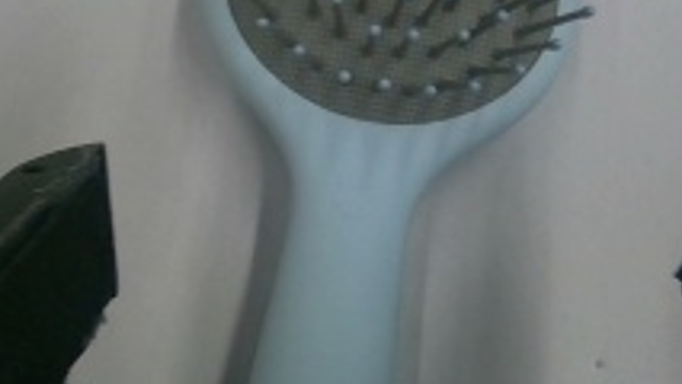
From the camera, how far is point 459,206?
137 millimeters
I need to know: is point 619,14 over 300 millimeters from the camera?
no
How far off is the hairbrush at 382,120 from whoever took this picture? If it isn't there, say "NOT_FOUND".
118 millimeters
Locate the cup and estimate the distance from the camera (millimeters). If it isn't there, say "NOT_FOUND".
NOT_FOUND
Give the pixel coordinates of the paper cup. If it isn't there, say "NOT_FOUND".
NOT_FOUND
